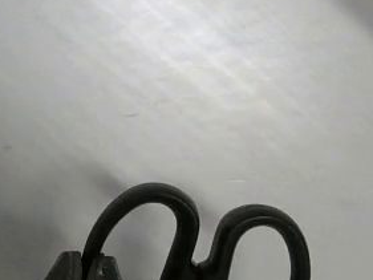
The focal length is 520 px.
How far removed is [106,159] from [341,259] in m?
0.099

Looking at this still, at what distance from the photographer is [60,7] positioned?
177 millimetres

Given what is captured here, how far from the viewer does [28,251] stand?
0.602ft

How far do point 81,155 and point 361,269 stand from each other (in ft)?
0.388

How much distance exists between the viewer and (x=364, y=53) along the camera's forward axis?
20.0cm

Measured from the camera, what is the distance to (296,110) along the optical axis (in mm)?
198

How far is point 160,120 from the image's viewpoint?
18.8 centimetres

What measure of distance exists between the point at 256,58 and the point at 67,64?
0.066 metres

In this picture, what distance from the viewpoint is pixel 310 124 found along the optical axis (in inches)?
7.85

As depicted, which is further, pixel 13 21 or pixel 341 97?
pixel 341 97

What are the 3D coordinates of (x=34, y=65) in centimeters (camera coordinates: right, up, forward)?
(-5.2, 2.6, 17.8)

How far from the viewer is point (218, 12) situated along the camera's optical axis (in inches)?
7.42

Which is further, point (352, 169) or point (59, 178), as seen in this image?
point (352, 169)

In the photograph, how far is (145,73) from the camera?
186mm

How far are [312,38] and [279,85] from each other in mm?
19

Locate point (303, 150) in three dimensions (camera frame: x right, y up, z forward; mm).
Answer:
(42, -4, 200)

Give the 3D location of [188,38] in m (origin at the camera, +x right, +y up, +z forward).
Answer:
(0.000, 0.034, 0.187)

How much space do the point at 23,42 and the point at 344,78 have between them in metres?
0.114

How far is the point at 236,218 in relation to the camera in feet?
0.552

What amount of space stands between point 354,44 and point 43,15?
0.359ft
